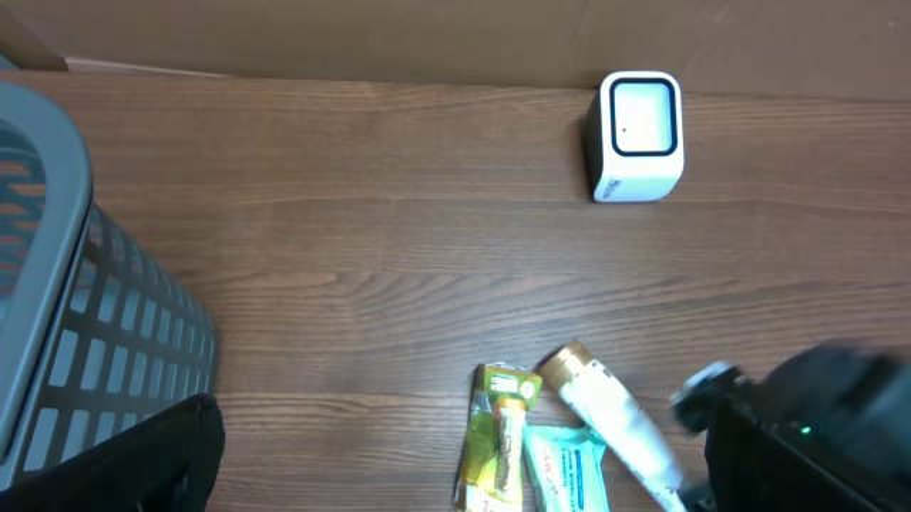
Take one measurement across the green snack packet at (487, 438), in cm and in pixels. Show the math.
True size: about 5.2 cm
Opposite edges: (465, 435), (521, 444)
Size in pixels = sqrt((521 - 465)^2 + (444 - 435)^2) = 57 px
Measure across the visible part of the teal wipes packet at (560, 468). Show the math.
True size: about 6.3 cm
Opposite edges: (528, 468), (599, 468)
Size in pixels = 599 - 528 = 71 px
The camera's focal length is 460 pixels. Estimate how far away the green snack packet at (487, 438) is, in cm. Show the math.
Depth = focal length * true size / size in pixels = 460 * 5.2 / 57 = 42.0 cm
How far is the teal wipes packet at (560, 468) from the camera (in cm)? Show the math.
Depth = focal length * true size / size in pixels = 460 * 6.3 / 71 = 40.8 cm
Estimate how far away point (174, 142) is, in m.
0.532
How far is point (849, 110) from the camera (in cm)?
60.5
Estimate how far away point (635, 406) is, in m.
0.413
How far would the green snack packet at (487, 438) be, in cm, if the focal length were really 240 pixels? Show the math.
Depth = focal length * true size / size in pixels = 240 * 5.2 / 57 = 21.9 cm
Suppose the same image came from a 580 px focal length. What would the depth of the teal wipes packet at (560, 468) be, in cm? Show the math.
Depth = focal length * true size / size in pixels = 580 * 6.3 / 71 = 51.5 cm
